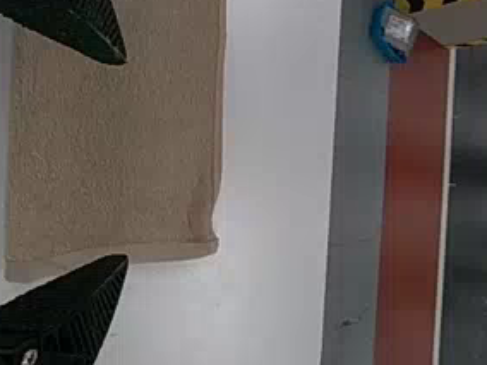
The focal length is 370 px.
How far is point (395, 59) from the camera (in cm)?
207.9
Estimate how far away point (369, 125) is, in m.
2.018
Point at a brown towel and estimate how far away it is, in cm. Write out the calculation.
Pixel: (115, 127)
Opposite edges: (10, 115), (219, 119)
Size in the image = √((219 − 10)² + (119 − 115)²) = 209 px
Physical size ≈ 16.4 cm
Depth = focal length × physical size / size in the image = 370 × 16.4 / 209 = 29.0 cm
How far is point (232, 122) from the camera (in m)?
0.369
